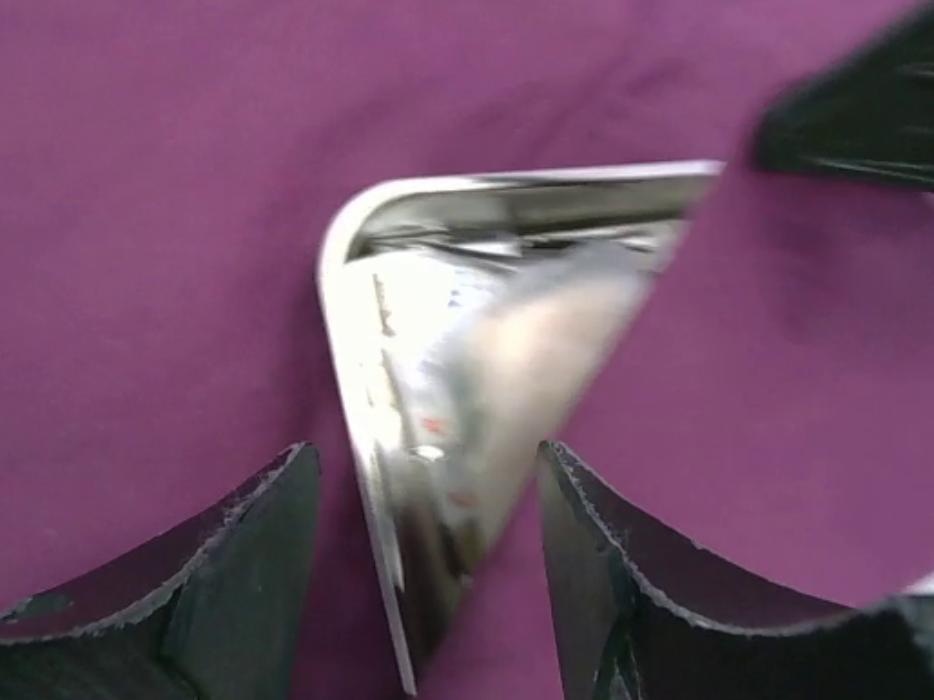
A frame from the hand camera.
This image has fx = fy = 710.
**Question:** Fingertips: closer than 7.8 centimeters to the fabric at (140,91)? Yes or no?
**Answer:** No

